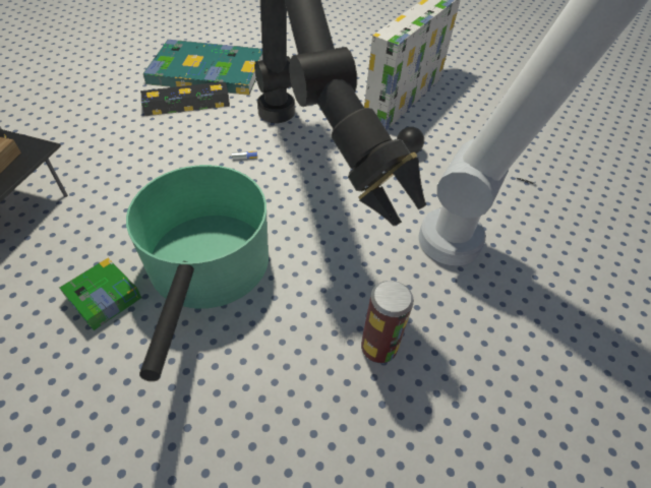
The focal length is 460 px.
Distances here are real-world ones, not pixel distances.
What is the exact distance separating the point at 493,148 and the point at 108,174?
0.692 metres

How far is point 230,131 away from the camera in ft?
3.236

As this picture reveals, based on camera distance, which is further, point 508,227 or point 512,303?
point 508,227

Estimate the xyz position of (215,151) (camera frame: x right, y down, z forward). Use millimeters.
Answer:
(-223, -186, 941)

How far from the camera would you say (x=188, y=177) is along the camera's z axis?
75.0 centimetres

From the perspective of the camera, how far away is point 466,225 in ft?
2.393

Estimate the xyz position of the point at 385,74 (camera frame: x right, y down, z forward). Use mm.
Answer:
(117, -332, 910)

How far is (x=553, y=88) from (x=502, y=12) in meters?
1.078

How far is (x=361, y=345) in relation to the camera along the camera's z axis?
0.662 meters

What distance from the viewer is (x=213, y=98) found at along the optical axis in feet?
3.342

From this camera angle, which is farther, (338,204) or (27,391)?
(338,204)

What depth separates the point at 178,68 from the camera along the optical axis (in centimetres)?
108.8

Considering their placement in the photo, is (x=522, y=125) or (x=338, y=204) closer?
(x=522, y=125)

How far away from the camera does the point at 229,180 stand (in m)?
0.756

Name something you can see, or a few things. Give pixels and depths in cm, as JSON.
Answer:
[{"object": "box", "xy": [184, 99], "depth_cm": 100.3}, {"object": "ball", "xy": [412, 138], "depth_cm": 91.6}, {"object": "can", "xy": [386, 320], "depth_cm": 56.7}]

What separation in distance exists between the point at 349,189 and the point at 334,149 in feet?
0.397

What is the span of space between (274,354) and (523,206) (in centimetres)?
54.3

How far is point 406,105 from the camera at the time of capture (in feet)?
3.411
